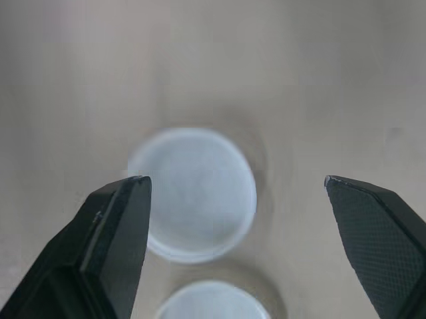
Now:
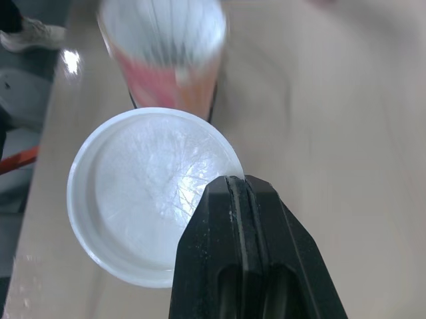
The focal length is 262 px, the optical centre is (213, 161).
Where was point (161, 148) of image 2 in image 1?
moved
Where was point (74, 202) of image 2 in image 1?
moved
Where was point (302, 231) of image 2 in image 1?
on the gripper
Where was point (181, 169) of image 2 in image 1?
moved
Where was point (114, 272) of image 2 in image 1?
moved
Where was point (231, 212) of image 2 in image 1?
on the gripper
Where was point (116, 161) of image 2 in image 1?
moved
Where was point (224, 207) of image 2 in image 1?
on the gripper
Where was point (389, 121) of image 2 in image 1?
out of view
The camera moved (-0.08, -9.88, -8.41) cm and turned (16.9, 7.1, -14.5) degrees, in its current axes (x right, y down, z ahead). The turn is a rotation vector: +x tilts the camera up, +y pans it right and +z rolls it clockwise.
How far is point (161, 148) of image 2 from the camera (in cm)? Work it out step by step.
Match in image 1: it moved, so can't triangulate
Depth by eye ≈ 11.5 cm
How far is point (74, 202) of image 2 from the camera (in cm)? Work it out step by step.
Match in image 1: it moved, so can't triangulate
Depth by eye ≈ 10.4 cm
